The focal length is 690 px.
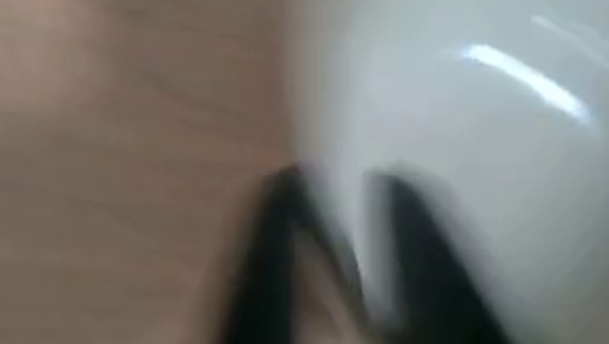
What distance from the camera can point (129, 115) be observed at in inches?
5.91

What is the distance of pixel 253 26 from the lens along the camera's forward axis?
0.556ft

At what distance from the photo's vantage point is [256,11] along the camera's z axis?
17.1 centimetres

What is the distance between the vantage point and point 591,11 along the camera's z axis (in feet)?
0.544

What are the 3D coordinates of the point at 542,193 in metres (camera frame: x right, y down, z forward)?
(0.060, 0.006, 0.174)

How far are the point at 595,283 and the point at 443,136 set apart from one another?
54mm

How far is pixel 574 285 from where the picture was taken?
0.170 meters

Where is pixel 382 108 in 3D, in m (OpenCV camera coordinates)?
(0.018, -0.014, 0.162)

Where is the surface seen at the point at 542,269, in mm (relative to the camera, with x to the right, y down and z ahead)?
(59, 24, 170)

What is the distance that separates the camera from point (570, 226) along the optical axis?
0.570 ft

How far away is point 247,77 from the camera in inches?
6.47

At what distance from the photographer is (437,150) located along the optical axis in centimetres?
16.5

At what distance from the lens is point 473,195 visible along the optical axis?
0.167 m
